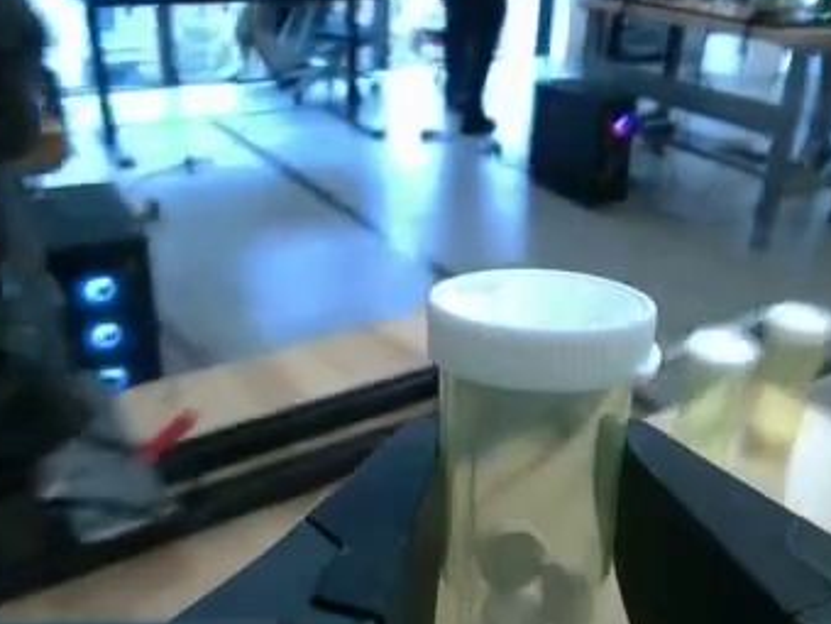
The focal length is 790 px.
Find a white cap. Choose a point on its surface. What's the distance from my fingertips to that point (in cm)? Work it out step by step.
Where the fingertips would meet: pixel (543, 459), depth ≈ 10.9 cm
White cap: pixel (534, 329), depth ≈ 8.3 cm
Forward = object depth - fingertip depth = 8.3 - 10.9 = -2.6 cm
Right of the fingertips ≈ -0.4 cm
Down from the fingertips ≈ -1.8 cm
Total distance = √(forward² + right² + down²) = √((-2.6)² + (-0.4)² + (-1.8)²) = 3.2 cm
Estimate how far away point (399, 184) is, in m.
3.51
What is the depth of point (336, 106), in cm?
458.3
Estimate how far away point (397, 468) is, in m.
0.09
